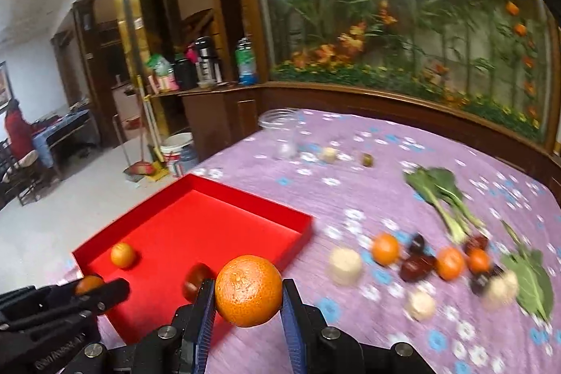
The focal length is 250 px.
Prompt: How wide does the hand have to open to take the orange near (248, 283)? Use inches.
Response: It's about 1.2 in across.

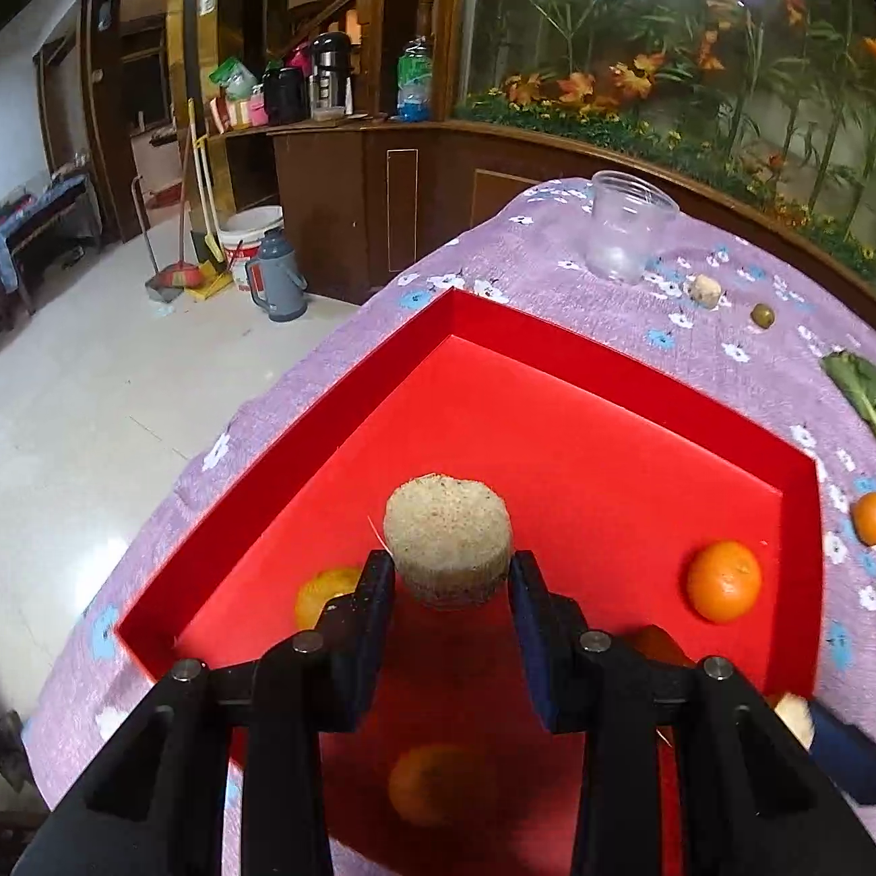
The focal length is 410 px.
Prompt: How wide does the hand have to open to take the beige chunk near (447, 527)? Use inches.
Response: It's about 1.3 in across.

